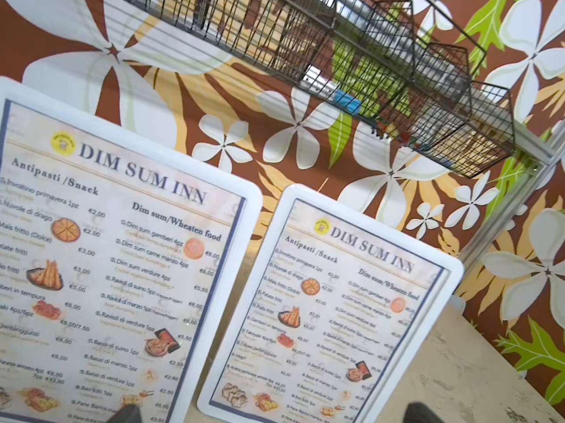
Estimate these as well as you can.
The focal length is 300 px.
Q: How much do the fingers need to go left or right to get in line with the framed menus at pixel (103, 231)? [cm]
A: About 11.0 cm left.
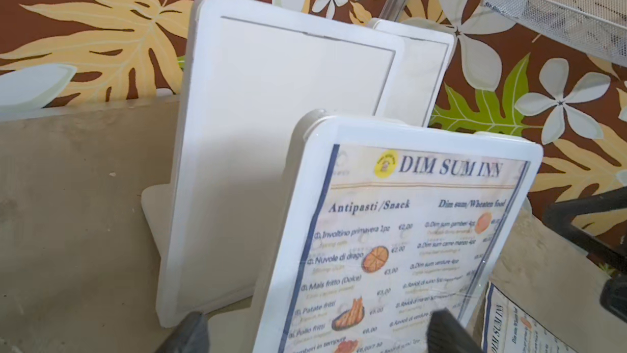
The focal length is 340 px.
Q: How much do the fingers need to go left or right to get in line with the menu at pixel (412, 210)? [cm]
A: About 4.4 cm right.
